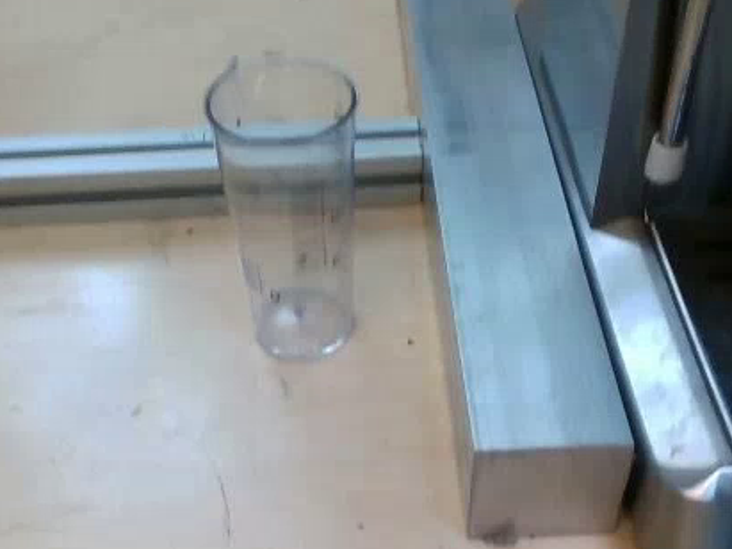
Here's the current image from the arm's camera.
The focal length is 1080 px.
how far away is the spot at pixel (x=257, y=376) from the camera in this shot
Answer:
42.5cm
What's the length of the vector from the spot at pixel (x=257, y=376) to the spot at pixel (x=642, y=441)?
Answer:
15.7cm
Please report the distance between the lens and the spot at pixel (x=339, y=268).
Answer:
40.4cm
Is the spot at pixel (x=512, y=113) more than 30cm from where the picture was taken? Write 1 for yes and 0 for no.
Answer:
1
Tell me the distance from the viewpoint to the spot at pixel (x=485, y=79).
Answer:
48.6cm
